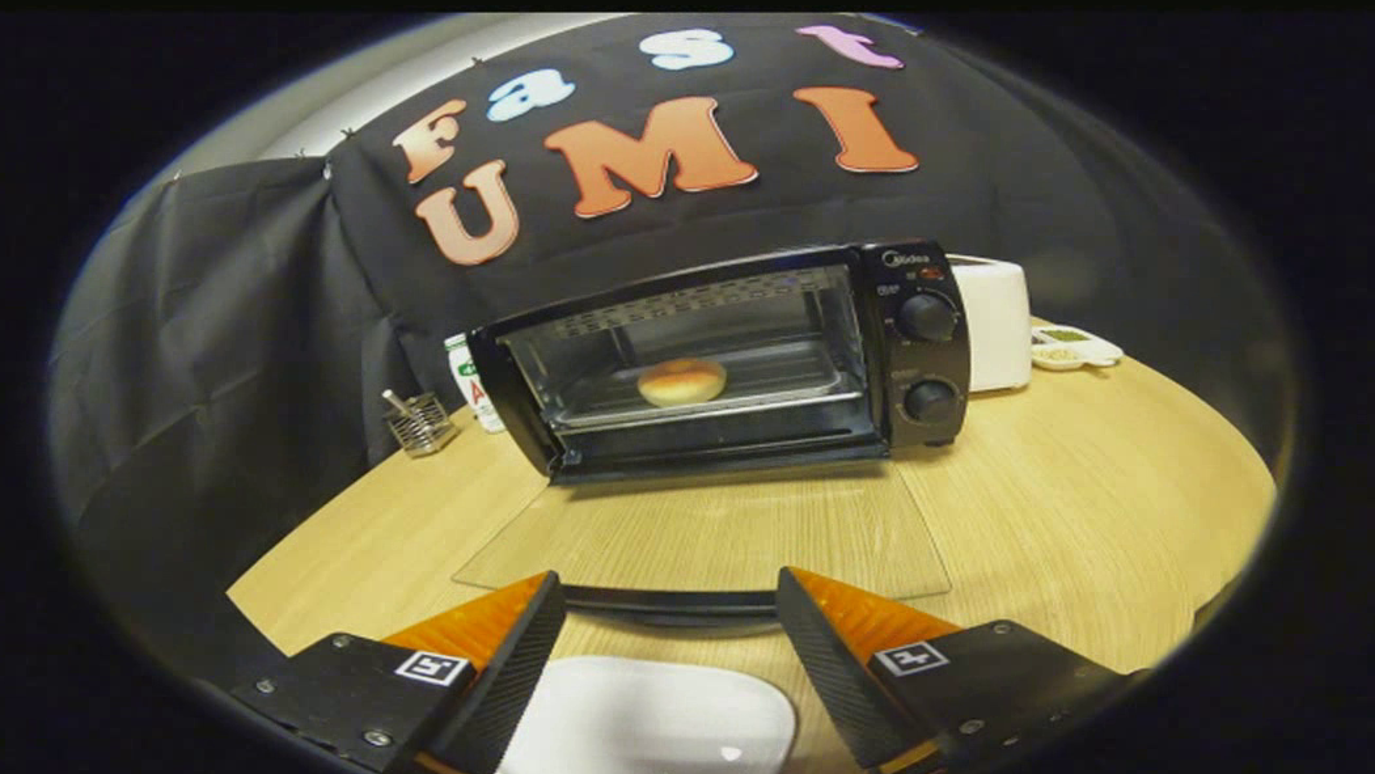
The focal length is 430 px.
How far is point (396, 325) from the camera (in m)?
1.005
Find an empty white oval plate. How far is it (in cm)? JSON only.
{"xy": [655, 735], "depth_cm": 13.8}
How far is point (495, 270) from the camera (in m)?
0.868
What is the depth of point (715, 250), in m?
0.737
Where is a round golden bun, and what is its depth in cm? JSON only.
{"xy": [681, 381], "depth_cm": 32.4}
